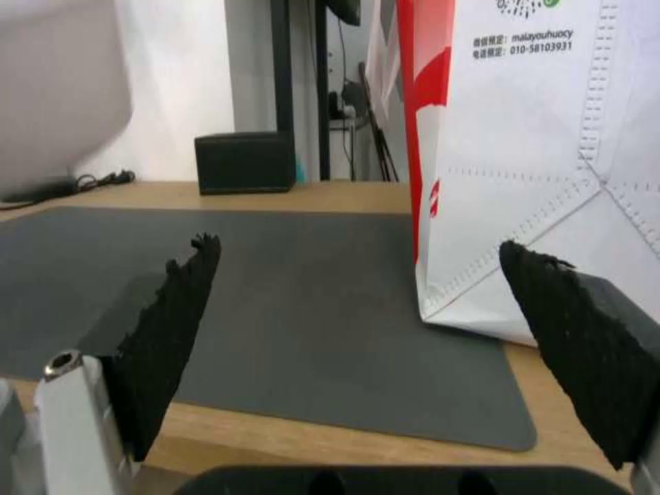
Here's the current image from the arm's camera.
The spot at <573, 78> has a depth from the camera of 20.4 cm.
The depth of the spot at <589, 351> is 8.6 cm.
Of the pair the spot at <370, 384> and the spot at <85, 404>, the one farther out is the spot at <370, 384>.
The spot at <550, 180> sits 21.9 cm from the camera.
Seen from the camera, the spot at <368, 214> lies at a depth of 59.8 cm.
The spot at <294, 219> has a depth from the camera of 58.7 cm.
